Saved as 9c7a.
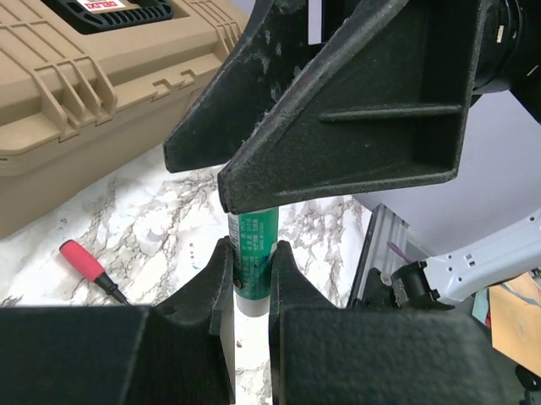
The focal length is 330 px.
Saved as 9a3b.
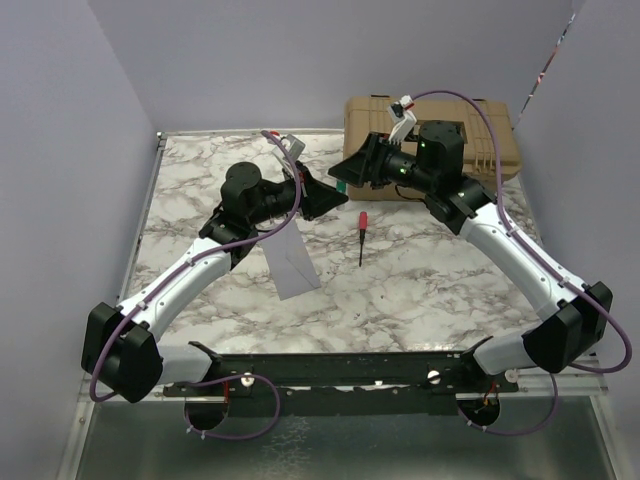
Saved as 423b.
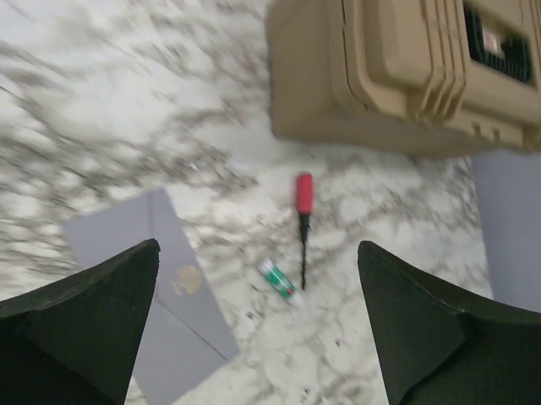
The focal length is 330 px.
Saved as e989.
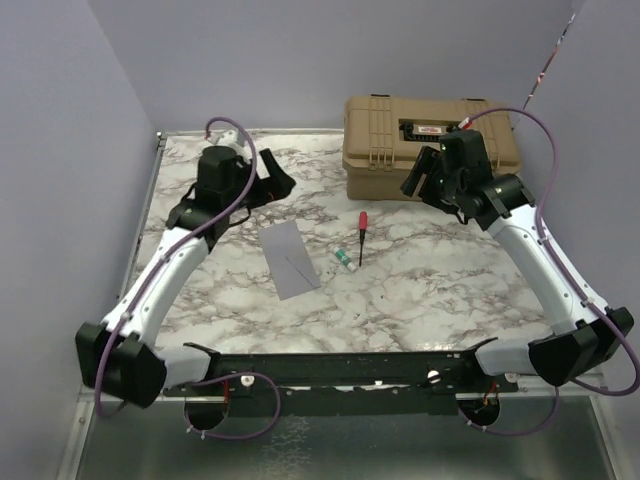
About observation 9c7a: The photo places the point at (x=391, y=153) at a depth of 12 centimeters.
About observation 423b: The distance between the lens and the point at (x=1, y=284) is 29 centimeters.
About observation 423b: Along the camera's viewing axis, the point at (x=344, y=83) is 31 centimeters out.
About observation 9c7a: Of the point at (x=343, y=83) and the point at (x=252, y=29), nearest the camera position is the point at (x=343, y=83).
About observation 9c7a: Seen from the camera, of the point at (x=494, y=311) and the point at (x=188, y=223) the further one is the point at (x=494, y=311).
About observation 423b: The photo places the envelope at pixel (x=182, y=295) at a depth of 37 centimeters.
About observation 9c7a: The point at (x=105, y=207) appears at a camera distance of 46 centimeters.
